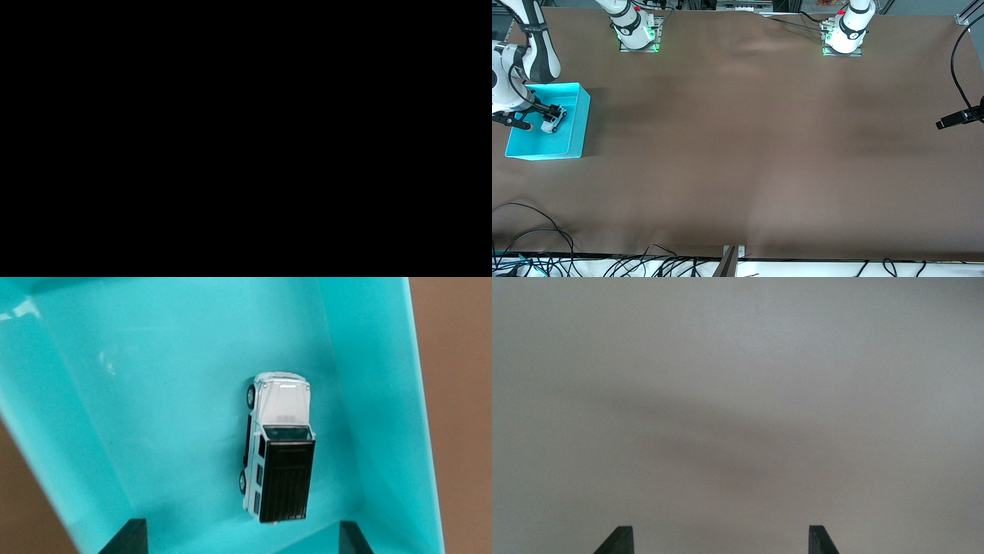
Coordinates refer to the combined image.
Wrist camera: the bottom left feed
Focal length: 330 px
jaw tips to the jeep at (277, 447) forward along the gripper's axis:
0.098 m
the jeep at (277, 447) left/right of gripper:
right
